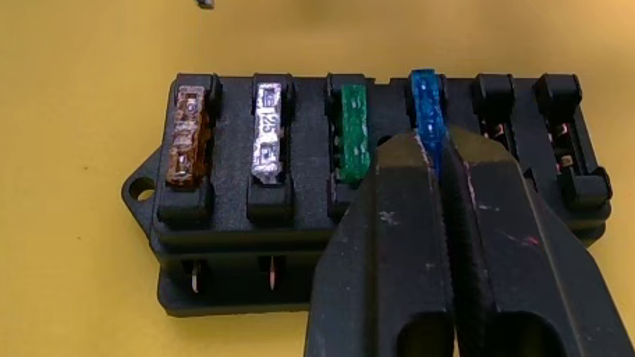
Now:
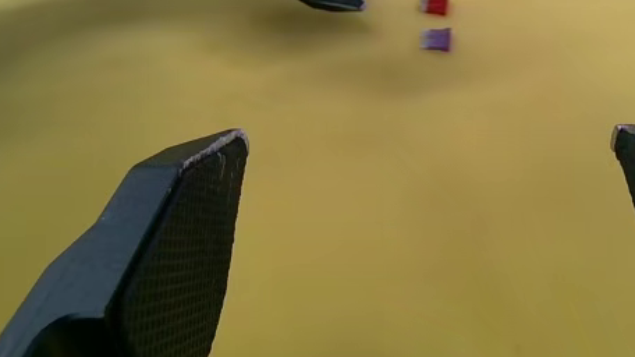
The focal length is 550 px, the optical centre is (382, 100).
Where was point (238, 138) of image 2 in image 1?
on the gripper
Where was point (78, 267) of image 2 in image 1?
on the gripper
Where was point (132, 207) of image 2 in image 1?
on the gripper
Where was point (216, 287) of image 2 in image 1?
on the gripper
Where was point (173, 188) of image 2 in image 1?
on the gripper
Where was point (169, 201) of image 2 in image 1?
on the gripper
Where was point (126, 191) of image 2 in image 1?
on the gripper
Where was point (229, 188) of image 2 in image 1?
on the gripper
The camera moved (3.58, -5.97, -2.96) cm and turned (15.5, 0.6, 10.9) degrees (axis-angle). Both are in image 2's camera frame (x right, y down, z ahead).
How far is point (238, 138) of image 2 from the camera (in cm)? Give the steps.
Match in image 1: it moves with the camera, so can't triangulate
Depth ≈ 10.0 cm
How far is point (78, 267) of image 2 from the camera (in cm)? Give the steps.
Match in image 1: it moves with the camera, so can't triangulate
Depth ≈ 5.9 cm
